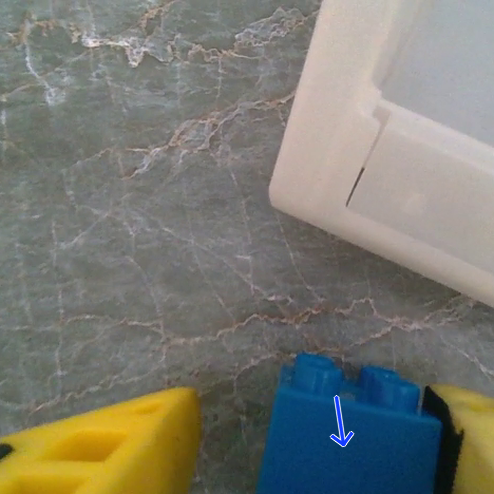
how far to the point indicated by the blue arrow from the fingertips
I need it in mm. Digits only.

19

